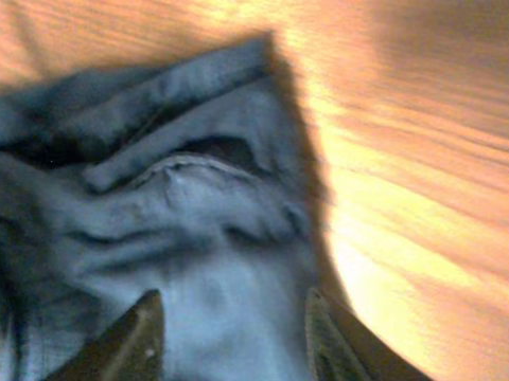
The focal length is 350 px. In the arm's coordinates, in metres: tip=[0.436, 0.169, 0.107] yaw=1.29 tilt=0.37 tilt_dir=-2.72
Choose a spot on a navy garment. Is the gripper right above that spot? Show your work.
Navy garment: pixel (134, 174)
Spot straight below the gripper: (280, 223)
Gap right in the image ≈ -0.093 m
Gap up in the image ≈ 0.026 m
Image right, in the arm's axes = (cos(yaw), sin(yaw)) = (cos(1.29), sin(1.29)) = (0.277, 0.961)
Image up, in the arm's axes = (-sin(yaw), cos(yaw)) = (-0.961, 0.277)
Move = gap right × image right + gap up × image up = -0.093 × (0.277, 0.961) + 0.026 × (-0.961, 0.277) = (-0.051, -0.082) m
New position = tip + move = (0.436, 0.169) + (-0.051, -0.082) = (0.385, 0.087) m
Length of the move = √((-0.051)² + (-0.082)²) = 0.097 m
Lined up (within 0.02 m)? 0.097 ≥ 0.02, so no
